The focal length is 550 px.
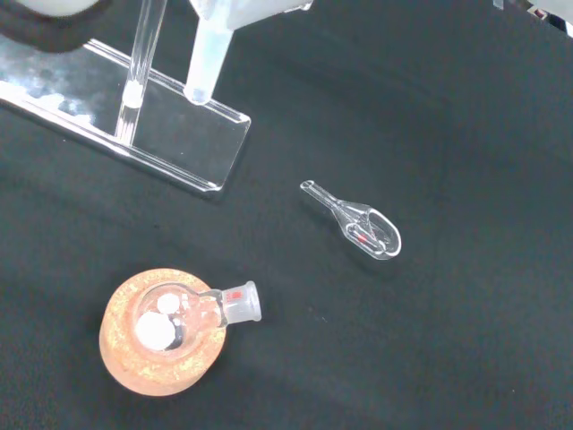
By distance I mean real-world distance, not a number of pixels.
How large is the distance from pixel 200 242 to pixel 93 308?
0.096m

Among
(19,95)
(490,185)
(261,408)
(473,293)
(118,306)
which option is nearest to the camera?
(118,306)

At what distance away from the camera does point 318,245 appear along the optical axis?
18.82 inches

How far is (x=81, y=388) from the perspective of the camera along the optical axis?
347mm

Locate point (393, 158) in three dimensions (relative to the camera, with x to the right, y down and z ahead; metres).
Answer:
(0.110, -0.061, 0.578)

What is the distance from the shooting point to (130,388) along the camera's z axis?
348mm

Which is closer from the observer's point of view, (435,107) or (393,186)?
(393,186)

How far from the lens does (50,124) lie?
1.429 feet

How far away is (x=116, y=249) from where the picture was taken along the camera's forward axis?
0.403 metres

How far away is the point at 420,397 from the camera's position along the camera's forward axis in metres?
0.439

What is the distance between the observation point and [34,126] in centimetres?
42.9

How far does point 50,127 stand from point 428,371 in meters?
0.362

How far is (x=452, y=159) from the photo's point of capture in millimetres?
617

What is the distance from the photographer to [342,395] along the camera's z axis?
41.3 centimetres

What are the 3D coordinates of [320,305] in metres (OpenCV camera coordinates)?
(0.025, 0.073, 0.447)

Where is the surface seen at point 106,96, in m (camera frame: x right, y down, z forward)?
(-0.156, -0.102, 0.471)

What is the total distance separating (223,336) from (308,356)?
8.3 centimetres

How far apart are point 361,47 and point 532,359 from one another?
394mm

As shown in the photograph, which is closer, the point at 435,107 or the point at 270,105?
the point at 270,105

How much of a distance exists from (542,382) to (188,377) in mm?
331

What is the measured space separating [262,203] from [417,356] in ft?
0.603

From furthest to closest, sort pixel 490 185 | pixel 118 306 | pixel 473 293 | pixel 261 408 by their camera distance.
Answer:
pixel 490 185 → pixel 473 293 → pixel 261 408 → pixel 118 306

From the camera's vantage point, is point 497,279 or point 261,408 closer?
point 261,408
